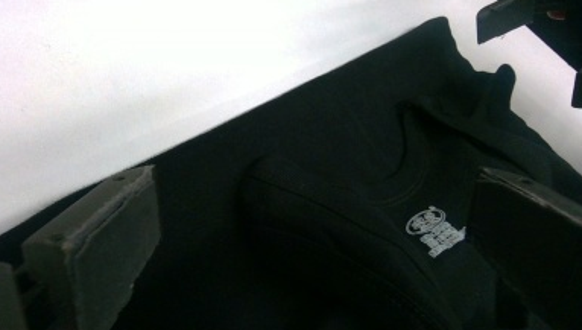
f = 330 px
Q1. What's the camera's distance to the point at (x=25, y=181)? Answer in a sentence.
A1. Relative to the camera, the point at (x=25, y=181) sits at a depth of 12 centimetres.

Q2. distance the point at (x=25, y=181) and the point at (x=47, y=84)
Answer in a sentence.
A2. The point at (x=25, y=181) and the point at (x=47, y=84) sit about 5 centimetres from each other.

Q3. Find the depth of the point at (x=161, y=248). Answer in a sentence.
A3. The range from the camera to the point at (x=161, y=248) is 13 centimetres.

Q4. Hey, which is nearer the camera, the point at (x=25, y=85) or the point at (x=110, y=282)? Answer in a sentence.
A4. In this photo, of the point at (x=25, y=85) and the point at (x=110, y=282), the one closer to the camera is the point at (x=110, y=282).

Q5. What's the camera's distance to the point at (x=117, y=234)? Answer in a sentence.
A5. The point at (x=117, y=234) sits 7 centimetres from the camera.

